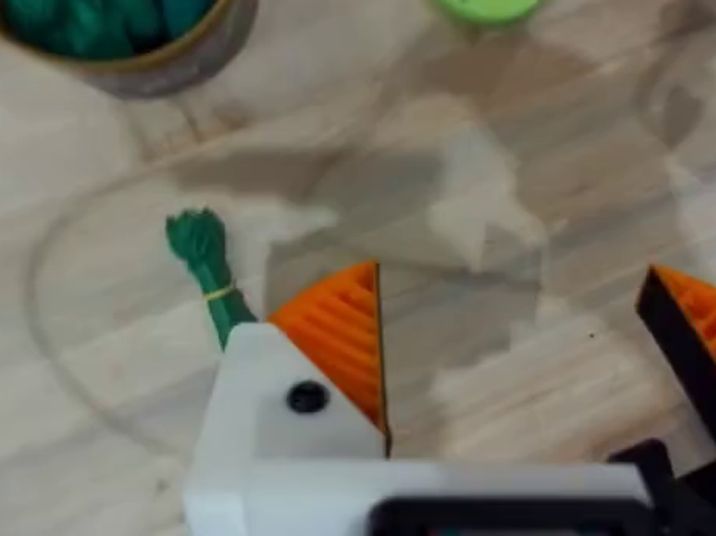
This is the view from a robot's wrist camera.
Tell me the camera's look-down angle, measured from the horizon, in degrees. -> 82 deg
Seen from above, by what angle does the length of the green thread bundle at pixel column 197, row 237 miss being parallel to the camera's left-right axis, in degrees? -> 65 deg
